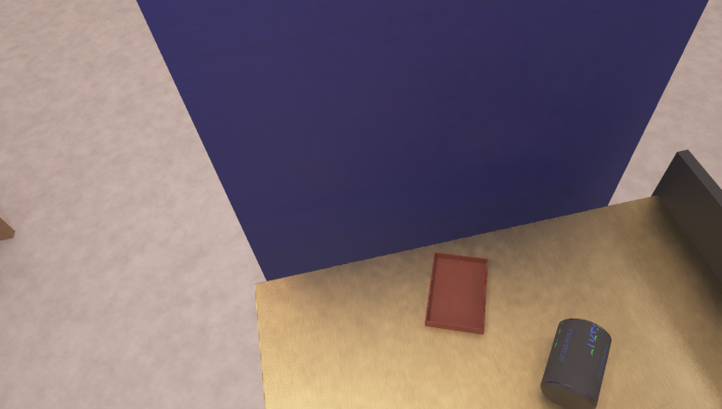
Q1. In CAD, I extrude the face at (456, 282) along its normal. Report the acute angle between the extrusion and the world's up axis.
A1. 0°

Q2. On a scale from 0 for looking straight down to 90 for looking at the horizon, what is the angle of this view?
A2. 38°

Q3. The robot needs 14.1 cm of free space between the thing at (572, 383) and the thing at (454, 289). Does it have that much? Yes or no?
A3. No

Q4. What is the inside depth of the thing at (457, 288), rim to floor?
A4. 1.5 cm

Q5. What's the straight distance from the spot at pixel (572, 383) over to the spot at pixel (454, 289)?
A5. 23.7 cm

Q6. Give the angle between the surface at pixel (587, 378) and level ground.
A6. 22°

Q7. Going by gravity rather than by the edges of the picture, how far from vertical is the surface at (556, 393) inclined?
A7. 0°

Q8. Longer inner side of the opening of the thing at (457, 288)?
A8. 12.7 cm

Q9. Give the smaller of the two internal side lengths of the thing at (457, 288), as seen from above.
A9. 8.8 cm

